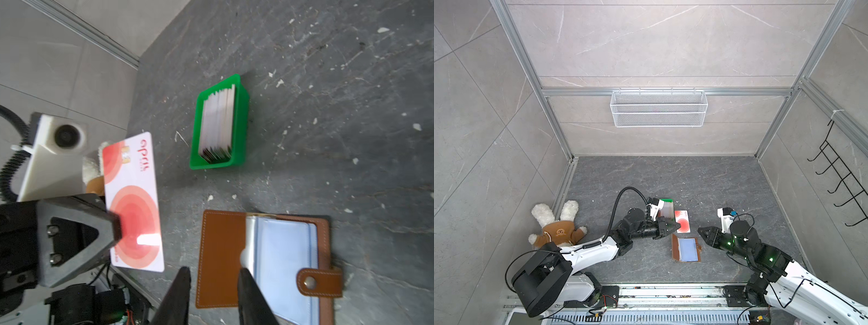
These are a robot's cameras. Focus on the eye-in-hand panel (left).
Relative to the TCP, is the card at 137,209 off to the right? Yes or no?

no

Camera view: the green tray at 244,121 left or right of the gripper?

right

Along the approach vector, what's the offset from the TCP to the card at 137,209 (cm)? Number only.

4.3

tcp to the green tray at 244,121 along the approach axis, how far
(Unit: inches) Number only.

8.7

